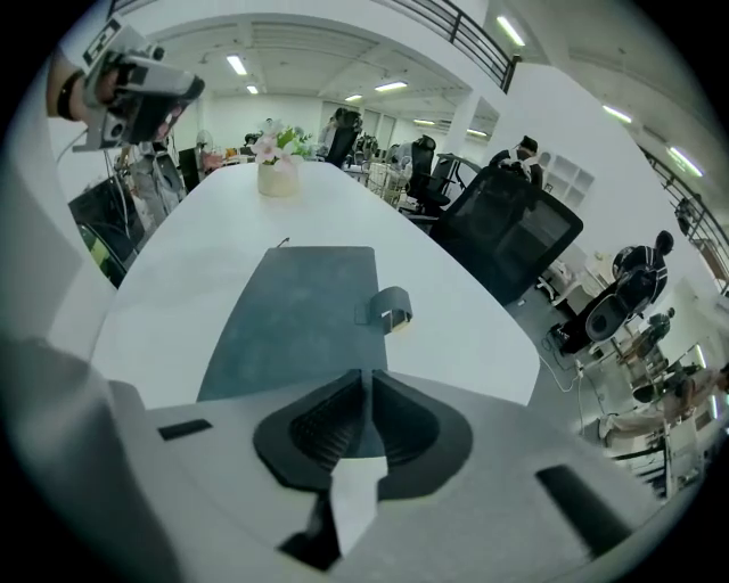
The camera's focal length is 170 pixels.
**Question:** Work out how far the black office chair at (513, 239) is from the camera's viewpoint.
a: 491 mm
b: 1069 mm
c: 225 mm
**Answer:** a

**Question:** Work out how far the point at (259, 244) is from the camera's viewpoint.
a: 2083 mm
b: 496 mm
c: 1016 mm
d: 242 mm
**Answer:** d

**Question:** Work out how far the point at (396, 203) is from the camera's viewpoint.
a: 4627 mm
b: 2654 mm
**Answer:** b

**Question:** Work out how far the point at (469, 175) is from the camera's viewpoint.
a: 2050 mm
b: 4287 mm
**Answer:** a

